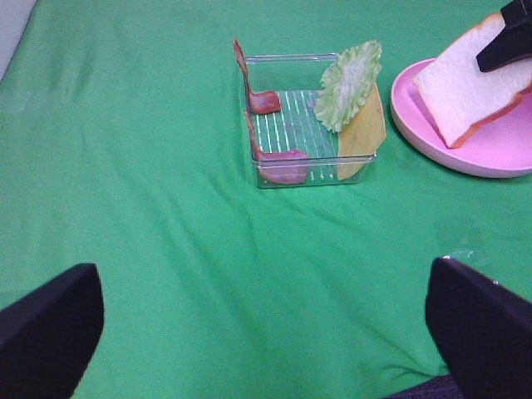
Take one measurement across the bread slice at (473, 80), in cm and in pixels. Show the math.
Actual size ≈ 10.1 cm
Edge pixels: (449, 46), (499, 116)
Size in pixels = √((499 − 449)² + (116 − 46)²) = 86 px
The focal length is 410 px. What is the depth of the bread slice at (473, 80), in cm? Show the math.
Distance = focal length × actual size / size in pixels = 410 × 10.1 / 86 = 48.2 cm
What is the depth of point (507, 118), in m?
0.54
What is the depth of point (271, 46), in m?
0.64
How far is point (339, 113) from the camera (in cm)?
50.5
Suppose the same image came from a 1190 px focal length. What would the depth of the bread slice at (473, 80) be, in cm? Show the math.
Distance = focal length × actual size / size in pixels = 1190 × 10.1 / 86 = 139.8 cm
